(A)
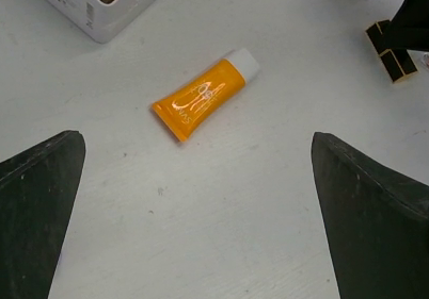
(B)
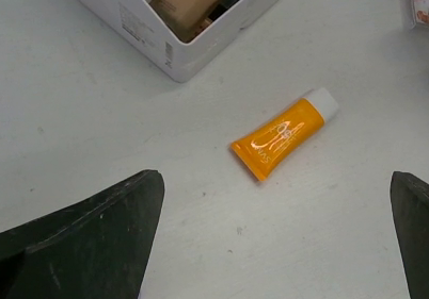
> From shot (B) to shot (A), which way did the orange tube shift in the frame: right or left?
Left.
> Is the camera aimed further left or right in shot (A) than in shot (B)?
Right.
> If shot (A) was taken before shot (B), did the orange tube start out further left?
Yes.
